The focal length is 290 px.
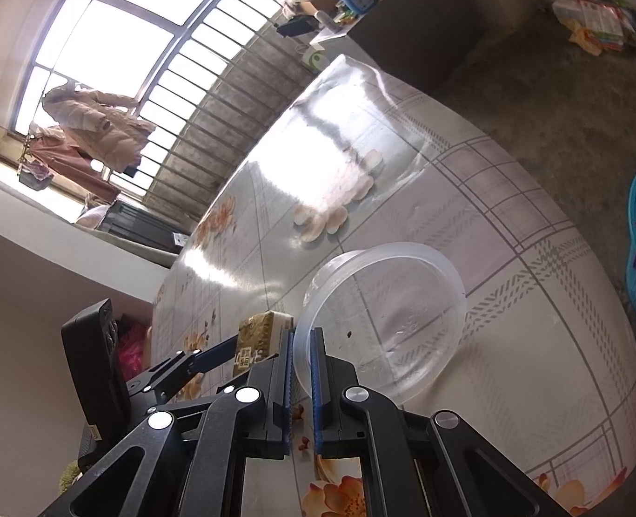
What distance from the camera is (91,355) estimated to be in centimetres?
11.8

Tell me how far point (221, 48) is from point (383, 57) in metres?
1.553

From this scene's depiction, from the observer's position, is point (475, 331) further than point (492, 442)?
Yes

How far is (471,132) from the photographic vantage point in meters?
0.190

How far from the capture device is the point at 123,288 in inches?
45.68

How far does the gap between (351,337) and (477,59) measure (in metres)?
1.176

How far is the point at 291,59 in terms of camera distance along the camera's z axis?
1.829 m

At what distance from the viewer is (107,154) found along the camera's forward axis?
1.371 metres

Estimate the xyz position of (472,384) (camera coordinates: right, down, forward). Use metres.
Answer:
(0.078, 0.062, 0.118)

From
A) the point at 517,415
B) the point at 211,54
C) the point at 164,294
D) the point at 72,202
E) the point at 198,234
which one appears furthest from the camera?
the point at 72,202

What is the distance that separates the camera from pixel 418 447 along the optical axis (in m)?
0.060

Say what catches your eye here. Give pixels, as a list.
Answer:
- clear plastic bowl (396, 308)

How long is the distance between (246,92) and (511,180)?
7.495ft

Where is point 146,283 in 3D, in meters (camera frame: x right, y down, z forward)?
(-0.892, 0.125, 1.295)

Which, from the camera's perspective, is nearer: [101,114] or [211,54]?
[101,114]

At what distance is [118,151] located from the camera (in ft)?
4.612

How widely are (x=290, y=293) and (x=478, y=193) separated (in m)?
0.178

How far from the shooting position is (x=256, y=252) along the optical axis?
0.338 metres
